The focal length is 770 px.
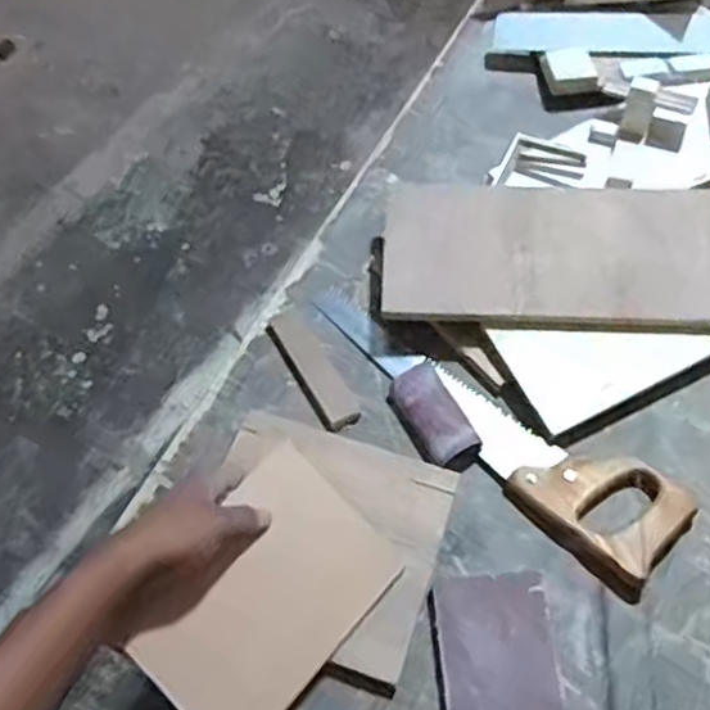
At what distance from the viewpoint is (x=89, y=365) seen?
1.782 m

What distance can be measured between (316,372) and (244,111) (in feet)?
4.841

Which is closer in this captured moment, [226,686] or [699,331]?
[226,686]

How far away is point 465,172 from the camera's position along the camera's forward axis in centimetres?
93.4

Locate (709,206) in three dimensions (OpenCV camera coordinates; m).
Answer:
(0.380, -0.160, 0.807)

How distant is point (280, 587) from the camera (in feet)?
2.133

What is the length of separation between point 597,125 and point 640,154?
0.207 feet

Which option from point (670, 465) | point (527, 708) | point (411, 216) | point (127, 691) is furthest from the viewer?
point (127, 691)

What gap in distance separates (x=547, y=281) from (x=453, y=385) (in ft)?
0.472

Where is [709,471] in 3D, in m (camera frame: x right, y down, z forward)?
(0.329, 0.108, 0.712)

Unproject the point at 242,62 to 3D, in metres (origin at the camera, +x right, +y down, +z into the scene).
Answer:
(-0.321, -0.834, 2.153)

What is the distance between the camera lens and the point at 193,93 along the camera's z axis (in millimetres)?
2070

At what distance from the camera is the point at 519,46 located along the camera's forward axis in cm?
100.1

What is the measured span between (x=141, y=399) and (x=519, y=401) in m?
1.163

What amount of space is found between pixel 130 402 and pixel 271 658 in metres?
1.175

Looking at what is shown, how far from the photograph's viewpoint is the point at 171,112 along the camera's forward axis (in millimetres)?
2045

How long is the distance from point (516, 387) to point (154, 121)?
5.289 feet

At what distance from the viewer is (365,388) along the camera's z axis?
779 millimetres

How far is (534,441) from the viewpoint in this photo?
2.404ft

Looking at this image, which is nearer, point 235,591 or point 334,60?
point 235,591

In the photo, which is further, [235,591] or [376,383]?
[376,383]

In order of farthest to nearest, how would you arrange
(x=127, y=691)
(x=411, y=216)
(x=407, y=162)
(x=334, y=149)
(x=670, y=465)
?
(x=334, y=149) → (x=127, y=691) → (x=407, y=162) → (x=411, y=216) → (x=670, y=465)

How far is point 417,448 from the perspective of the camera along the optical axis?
0.736 meters
